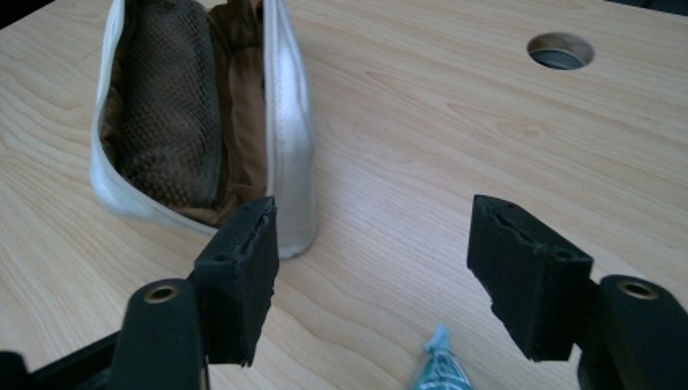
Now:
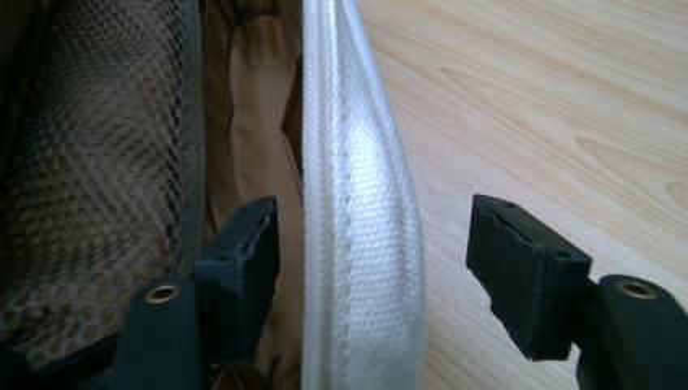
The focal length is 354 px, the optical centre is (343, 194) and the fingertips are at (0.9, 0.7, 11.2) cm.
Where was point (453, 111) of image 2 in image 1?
[373, 95]
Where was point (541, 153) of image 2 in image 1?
[425, 113]
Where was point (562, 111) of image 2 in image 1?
[440, 90]
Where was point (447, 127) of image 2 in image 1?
[369, 104]
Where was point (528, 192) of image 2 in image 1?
[417, 134]
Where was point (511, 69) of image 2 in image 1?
[410, 69]
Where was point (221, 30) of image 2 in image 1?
[222, 55]
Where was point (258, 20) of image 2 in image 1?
[246, 51]
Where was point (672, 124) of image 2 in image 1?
[502, 91]
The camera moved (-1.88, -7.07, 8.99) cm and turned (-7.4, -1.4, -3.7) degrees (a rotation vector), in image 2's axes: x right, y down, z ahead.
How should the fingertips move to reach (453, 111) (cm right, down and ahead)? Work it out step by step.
Match in image 1: (373, 95)
Lens distortion: small
Corrected for the turn = (373, 95) rotated by (7.4, 1.4, 3.7) degrees = (391, 46)
Disparity in y = 46 - 111 = -65 px
Pixels from centre = 46 - 194 = -148 px
Depth = (focal length * move down - pixels from centre * move ahead) / disparity = (354 * (-7.07) - (-148) * 8.99) / (-65) = (-2502.78 - (-1330.52)) / (-65) = -1172.26 / (-65) = 18.0 cm
Right of the camera = (x - centre x) * depth / focal length = (453 - 343) * 18.0 / 354 = 5.6 cm
Down from the camera = (y - centre y) * depth / focal length = (111 - 194) * 18.0 / 354 = -4.2 cm
Offset = (right, down, depth) - fingertips = (5.6, -4.2, 18.0) - (0.9, 0.7, 11.2) = (4.7, -4.9, 6.8) cm
Between the fingers? no
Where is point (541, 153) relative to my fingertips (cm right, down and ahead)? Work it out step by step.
Match in image 1: (425, 113)
Lens distortion: small
Corrected for the turn = (425, 113) rotated by (7.4, 1.4, 3.7) degrees = (444, 69)
Disparity in x = 444 - 541 = -97 px
Pixels from centre = 444 - 343 = 101 px
Depth = (focal length * move right - pixels from centre * move ahead) / disparity = (354 * (-1.88) - 101 * 8.99) / (-97) = (-665.52 - 907.99) / (-97) = -1573.51 / (-97) = 16.2 cm
Right of the camera = (x - centre x) * depth / focal length = (541 - 343) * 16.2 / 354 = 9.1 cm
Down from the camera = (y - centre y) * depth / focal length = (153 - 194) * 16.2 / 354 = -1.9 cm
Offset = (right, down, depth) - fingertips = (9.1, -1.9, 16.2) - (0.9, 0.7, 11.2) = (8.2, -2.6, 5.0) cm
Between the fingers? no
